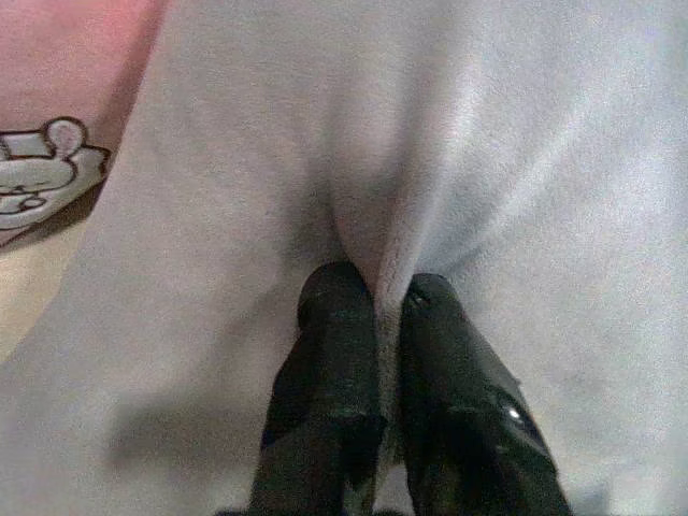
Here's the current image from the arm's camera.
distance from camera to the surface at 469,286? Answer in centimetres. Approx. 9.4 centimetres.
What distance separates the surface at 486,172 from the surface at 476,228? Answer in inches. Approx. 0.4 inches.
